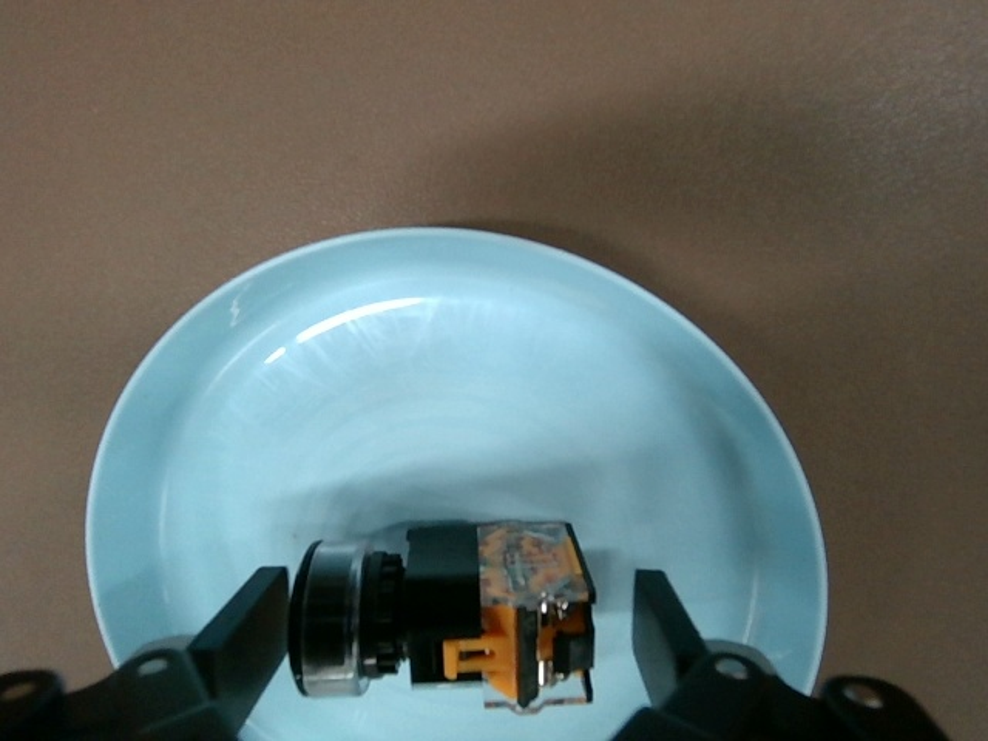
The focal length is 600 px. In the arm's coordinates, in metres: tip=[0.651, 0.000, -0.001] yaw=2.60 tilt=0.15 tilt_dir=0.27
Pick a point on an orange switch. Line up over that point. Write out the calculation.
Orange switch: pixel (490, 616)
Going straight down, the gripper lands at: (461, 603)
Gap right in the picture ≈ 0.012 m
Gap up in the picture ≈ 0.018 m, ignoring height (the point only appears below the landing spot because of the viewpoint)
Picture right, in the arm's axes = (cos(yaw), sin(yaw)) = (cos(2.60), sin(2.60)) = (-0.857, 0.516)
Picture up, in the arm's axes = (-sin(yaw), cos(yaw)) = (-0.516, -0.857)
Move = gap right · picture right + gap up · picture up = 0.012 · (-0.857, 0.516) + 0.018 · (-0.516, -0.857) = (-0.020, -0.009) m
Goal = tip + move = (0.651, 0.000) + (-0.020, -0.009) = (0.631, -0.009) m
Distance to move = √((-0.020)² + (-0.009)²) = 0.022 m
Already lined up (within 0.02 m)? 0.022 ≥ 0.02, so no
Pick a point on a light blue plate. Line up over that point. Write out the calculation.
Light blue plate: pixel (465, 388)
Going straight down, the gripper lands at: (461, 603)
Gap right in the picture ≈ 0.004 m
Gap up in the picture ≈ 0.062 m
Picture right, in the arm's axes = (cos(yaw), sin(yaw)) = (cos(2.60), sin(2.60)) = (-0.857, 0.516)
Picture up, in the arm's axes = (-sin(yaw), cos(yaw)) = (-0.516, -0.857)
Move = gap right · picture right + gap up · picture up = 0.004 · (-0.857, 0.516) + 0.062 · (-0.516, -0.857) = (-0.035, -0.051) m
Goal = tip + move = (0.651, 0.000) + (-0.035, -0.051) = (0.616, -0.051) m
Distance to move = √((-0.035)² + (-0.051)²) = 0.062 m
Already lined up (within 0.02 m)? 0.062 ≥ 0.02, so no
